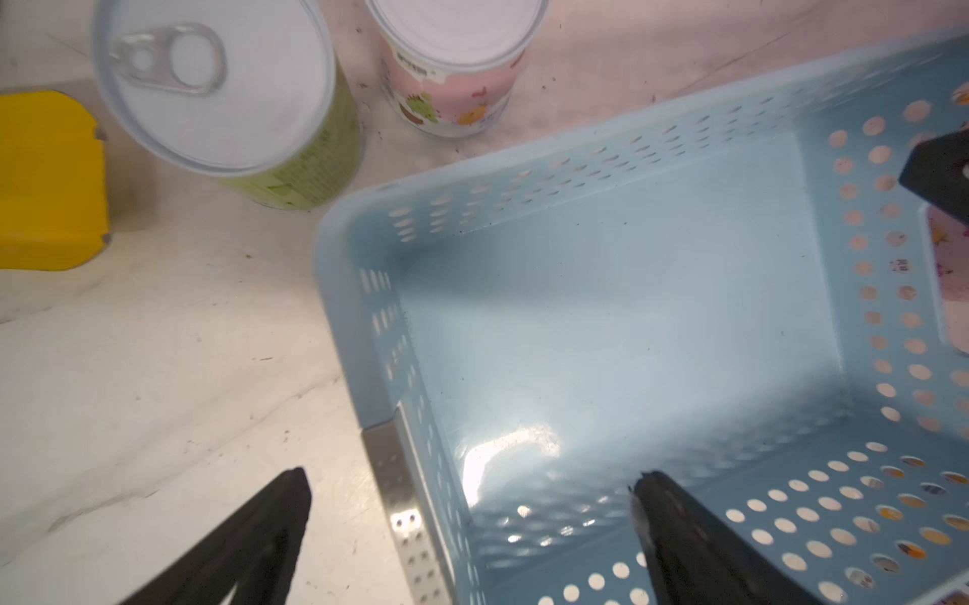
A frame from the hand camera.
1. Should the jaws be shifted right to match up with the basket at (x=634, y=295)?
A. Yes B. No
A. Yes
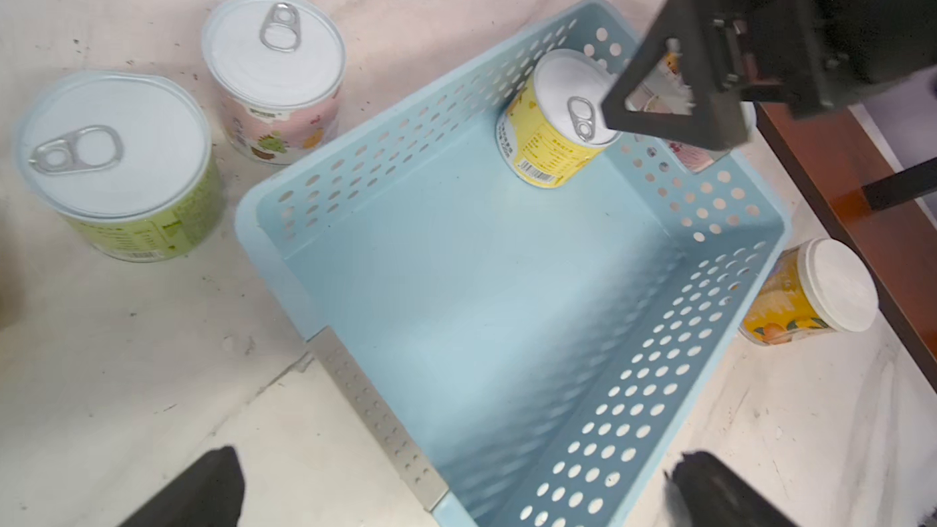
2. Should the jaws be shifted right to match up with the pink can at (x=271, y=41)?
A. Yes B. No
B. No
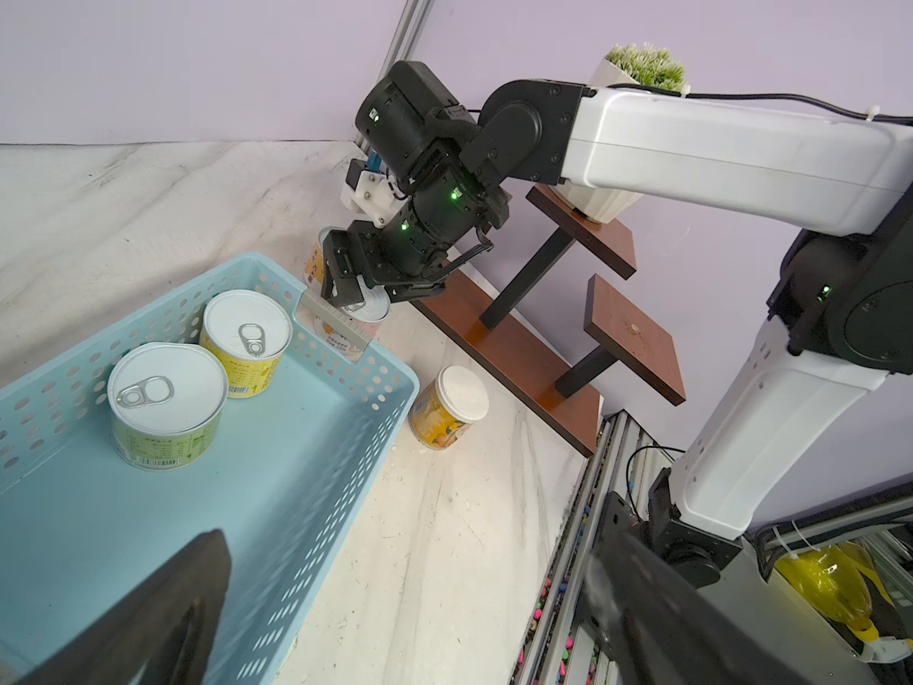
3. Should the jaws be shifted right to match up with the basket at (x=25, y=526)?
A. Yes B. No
B. No
